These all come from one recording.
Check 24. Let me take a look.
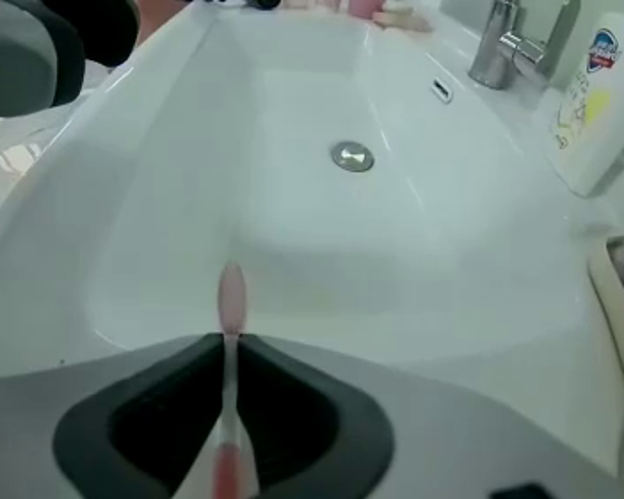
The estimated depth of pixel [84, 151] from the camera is 14.0 cm.
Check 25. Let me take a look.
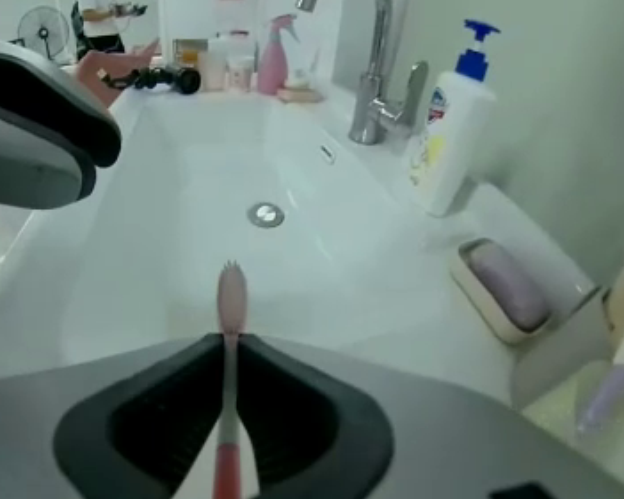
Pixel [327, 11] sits 51.5 cm from the camera.
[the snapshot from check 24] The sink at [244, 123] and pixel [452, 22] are 43.2 cm apart.
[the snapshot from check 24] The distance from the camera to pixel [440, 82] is 31.8 cm.
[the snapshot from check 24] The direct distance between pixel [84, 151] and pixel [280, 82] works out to 44.1 cm.
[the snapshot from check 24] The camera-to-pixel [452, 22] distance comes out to 38.7 cm.
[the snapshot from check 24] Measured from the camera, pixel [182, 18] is 30.1 cm away.
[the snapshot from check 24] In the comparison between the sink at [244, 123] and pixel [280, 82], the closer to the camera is the sink at [244, 123].
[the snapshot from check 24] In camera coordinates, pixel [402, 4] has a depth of 40.9 cm.
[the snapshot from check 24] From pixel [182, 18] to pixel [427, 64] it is 39.2 cm.
